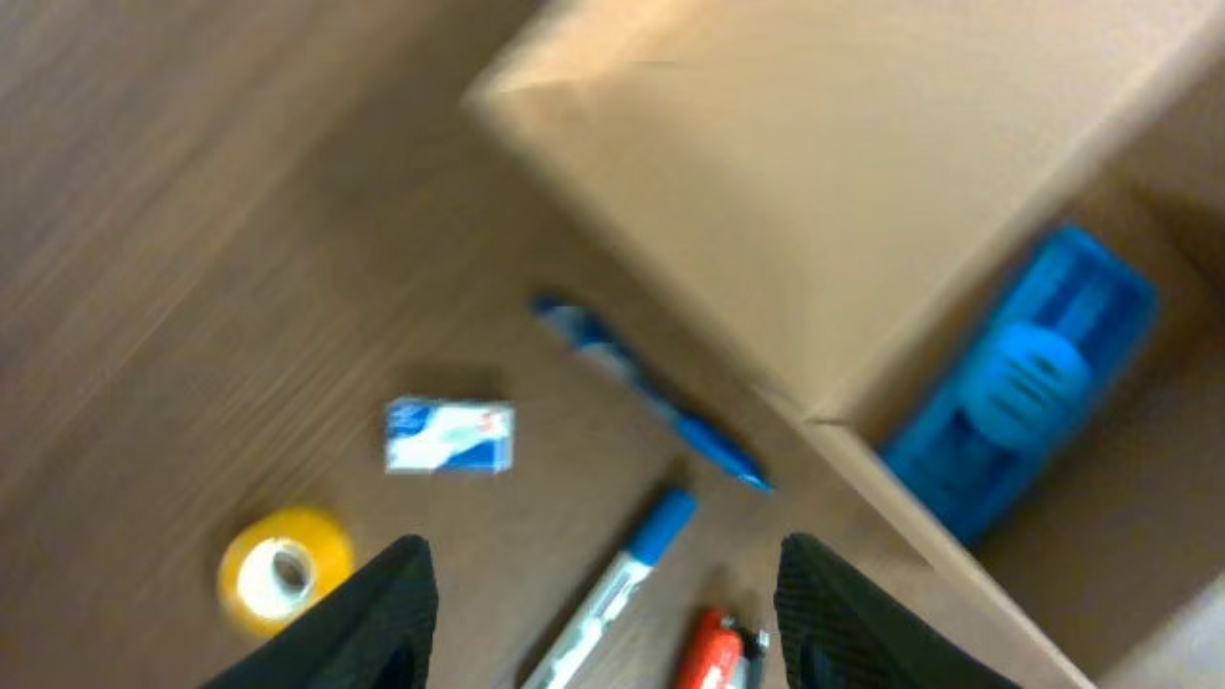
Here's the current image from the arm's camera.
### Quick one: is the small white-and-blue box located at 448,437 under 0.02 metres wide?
no

